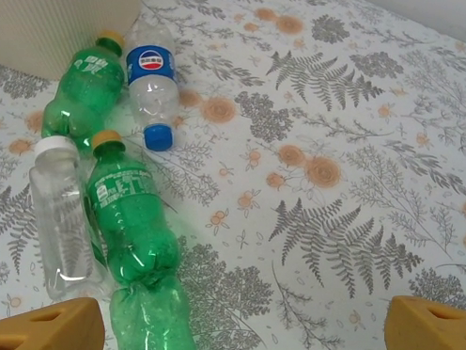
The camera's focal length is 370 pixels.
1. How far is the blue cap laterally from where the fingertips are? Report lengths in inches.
left 3.6 inches
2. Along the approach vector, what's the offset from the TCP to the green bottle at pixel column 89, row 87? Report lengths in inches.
12.9 inches
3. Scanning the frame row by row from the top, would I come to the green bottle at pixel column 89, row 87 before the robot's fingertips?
yes
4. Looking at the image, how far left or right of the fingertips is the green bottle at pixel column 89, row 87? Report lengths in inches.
left 6.4 inches
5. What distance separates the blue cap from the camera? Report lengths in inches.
15.6 inches
